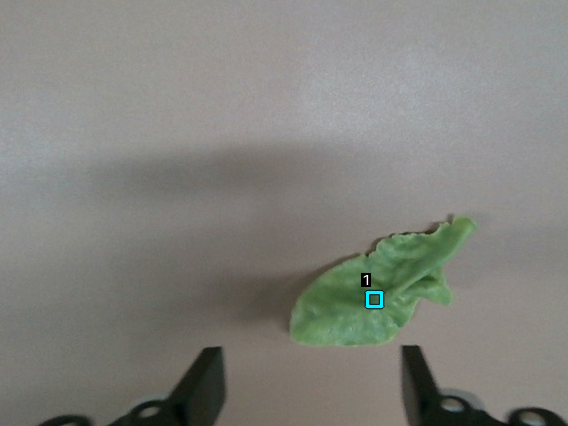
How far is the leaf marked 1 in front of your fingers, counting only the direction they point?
12.0 cm

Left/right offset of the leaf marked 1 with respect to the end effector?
3.6 cm to the right

